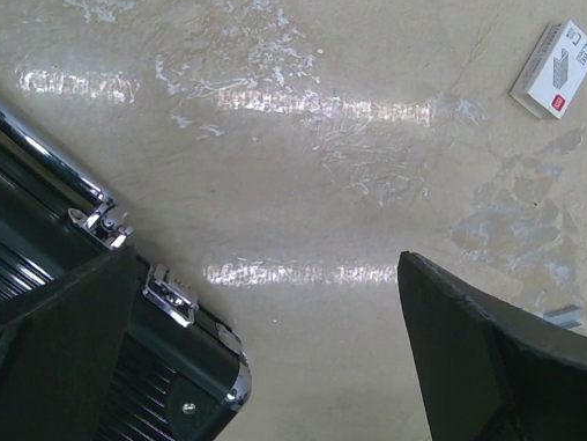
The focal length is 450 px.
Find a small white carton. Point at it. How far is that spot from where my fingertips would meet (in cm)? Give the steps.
Where the fingertips would meet: pixel (266, 260), depth: about 14.8 cm
Small white carton: pixel (565, 53), depth: about 27.3 cm
Ahead = object depth - fingertip depth = 27.3 - 14.8 = 12.5 cm
Right of the fingertips: about 17.6 cm
Down from the fingertips: about -10.5 cm
Distance = sqrt(ahead^2 + right^2 + down^2) = sqrt(12.5^2 + 17.6^2 + (-10.5)^2) = 24.0 cm
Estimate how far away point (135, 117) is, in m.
0.238
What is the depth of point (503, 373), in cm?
7.8
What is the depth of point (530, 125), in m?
0.291
